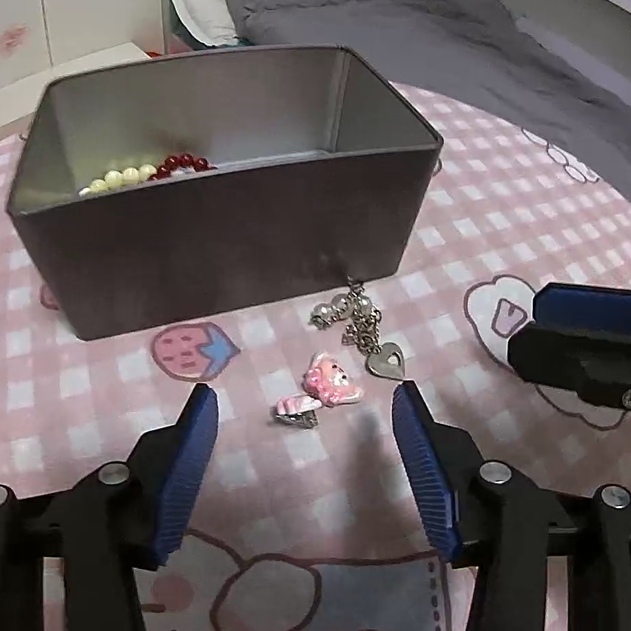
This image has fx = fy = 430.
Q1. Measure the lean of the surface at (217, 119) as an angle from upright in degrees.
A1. 1

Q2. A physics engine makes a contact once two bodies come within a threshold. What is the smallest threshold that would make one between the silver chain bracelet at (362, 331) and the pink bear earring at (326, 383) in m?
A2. 0.010

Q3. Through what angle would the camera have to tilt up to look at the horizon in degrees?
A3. 56

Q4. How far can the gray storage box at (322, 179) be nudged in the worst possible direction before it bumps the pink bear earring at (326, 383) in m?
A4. 0.025

